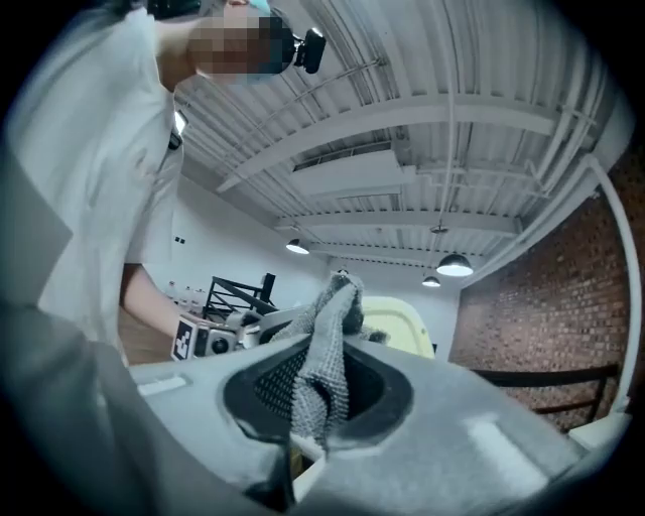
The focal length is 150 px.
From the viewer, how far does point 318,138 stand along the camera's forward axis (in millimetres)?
1376

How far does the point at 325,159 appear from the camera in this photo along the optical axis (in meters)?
1.74

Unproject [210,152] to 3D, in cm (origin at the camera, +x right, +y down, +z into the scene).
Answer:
(-221.6, -207.7, 219.4)

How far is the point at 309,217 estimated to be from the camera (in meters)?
3.77

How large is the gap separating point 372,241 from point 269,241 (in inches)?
121.15

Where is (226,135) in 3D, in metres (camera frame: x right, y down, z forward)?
(-1.561, -1.978, 1.785)

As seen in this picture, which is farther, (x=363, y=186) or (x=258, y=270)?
(x=258, y=270)

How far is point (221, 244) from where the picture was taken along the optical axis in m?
3.39

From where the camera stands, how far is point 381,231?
142.02 inches

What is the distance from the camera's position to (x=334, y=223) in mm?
3325

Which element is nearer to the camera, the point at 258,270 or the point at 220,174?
the point at 220,174

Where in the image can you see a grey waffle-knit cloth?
(328, 344)

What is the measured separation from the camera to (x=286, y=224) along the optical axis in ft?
13.81

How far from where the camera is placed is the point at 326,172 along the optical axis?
1840 millimetres

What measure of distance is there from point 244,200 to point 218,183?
0.80 meters

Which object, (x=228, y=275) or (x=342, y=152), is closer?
(x=342, y=152)

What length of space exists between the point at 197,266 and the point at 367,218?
3.97 metres

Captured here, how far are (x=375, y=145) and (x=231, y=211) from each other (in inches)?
142.09
